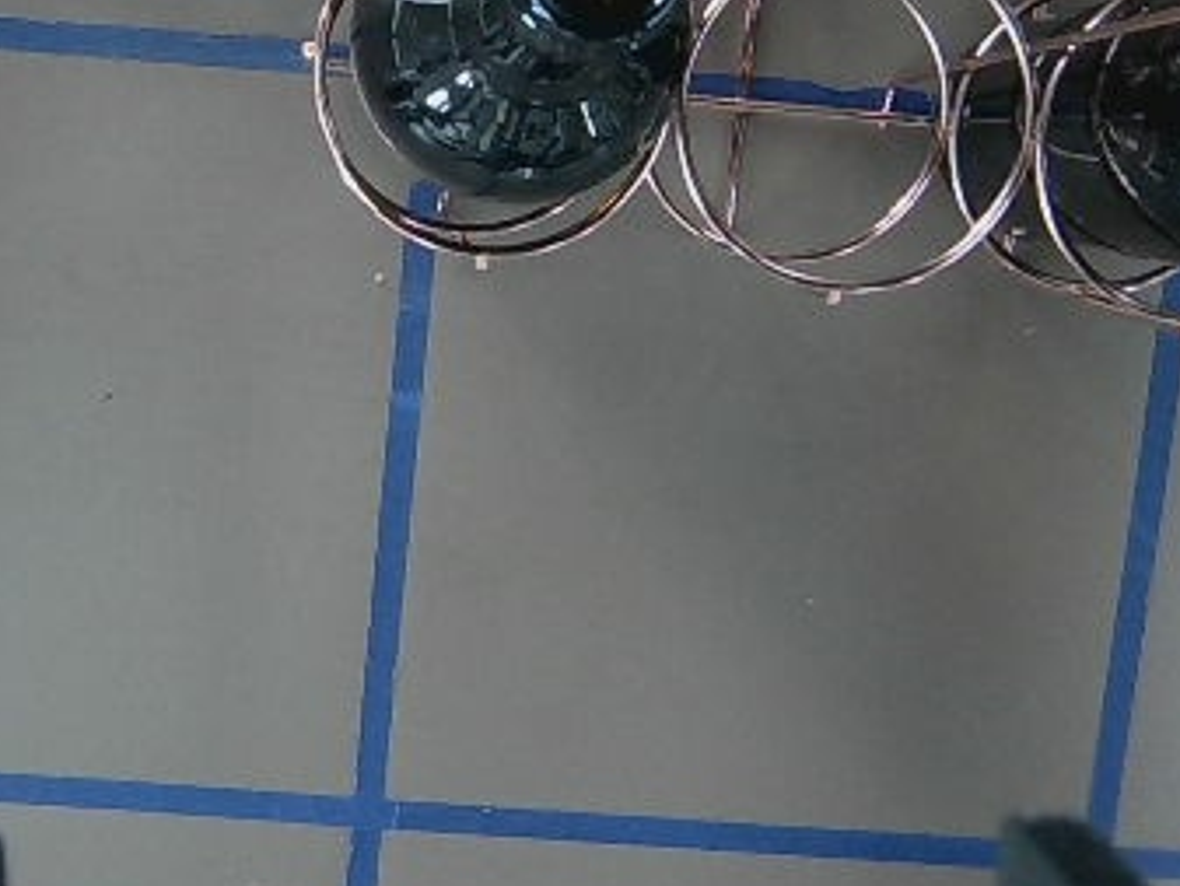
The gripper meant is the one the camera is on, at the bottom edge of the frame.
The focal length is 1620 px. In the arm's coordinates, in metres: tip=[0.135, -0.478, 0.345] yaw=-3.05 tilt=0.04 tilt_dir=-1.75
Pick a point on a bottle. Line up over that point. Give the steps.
Bottle: at (523, 8)
Spot straight below the gripper: (404, 384)
Error right in the picture ≈ 0.012 m
Error up in the picture ≈ 0.091 m
Picture right, in the arm's axes = (cos(yaw), sin(yaw)) = (cos(-3.05), sin(-3.05)) = (-0.996, -0.091)
Picture up, in the arm's axes = (-sin(yaw), cos(yaw)) = (0.091, -0.996)
Move = error right * picture right + error up * picture up = 0.012 * (-0.996, -0.091) + 0.091 * (0.091, -0.996) = (-0.004, -0.092) m
Target = tip + move = (0.135, -0.478) + (-0.004, -0.092) = (0.131, -0.570) m
Distance to move = sqrt((-0.004)^2 + (-0.092)^2) = 0.092 m
Lined up before moving (within 0.02 m)? 0.092 >= 0.02, so no
